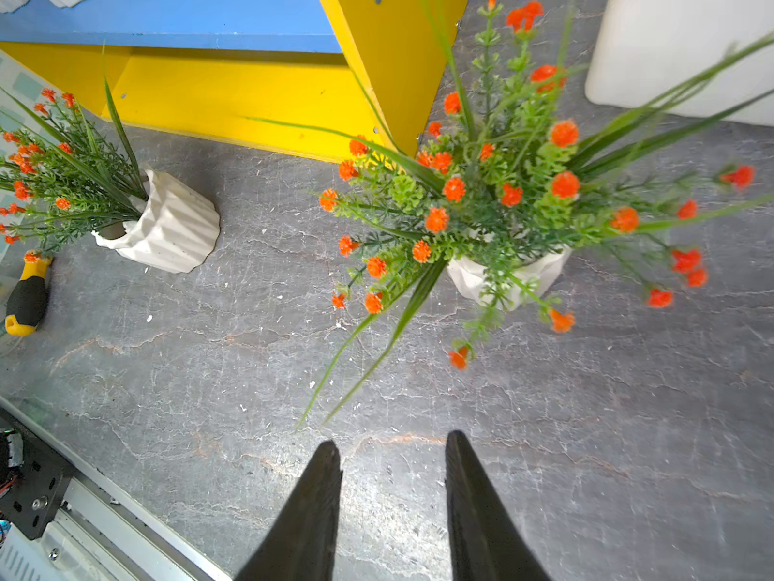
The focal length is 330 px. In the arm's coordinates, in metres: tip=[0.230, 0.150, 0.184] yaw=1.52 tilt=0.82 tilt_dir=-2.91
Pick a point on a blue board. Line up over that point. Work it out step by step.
Blue board: pixel (230, 25)
Spot straight below the gripper: (450, 423)
Error right in the picture ~ -0.125 m
Error up in the picture ~ 0.249 m
Picture right, in the arm's axes = (cos(yaw), sin(yaw)) = (cos(1.52), sin(1.52)) = (0.051, 0.999)
Picture up, in the arm's axes = (-sin(yaw), cos(yaw)) = (-0.999, 0.051)
Move = error right * picture right + error up * picture up = -0.125 * (0.051, 0.999) + 0.249 * (-0.999, 0.051) = (-0.255, -0.112) m
Goal = tip + move = (0.230, 0.150) + (-0.255, -0.112) = (-0.025, 0.038) m
Length of the move = sqrt((-0.255)**2 + (-0.112)**2) = 0.279 m
Already lined up (within 0.02 m)? 0.279 >= 0.02, so no
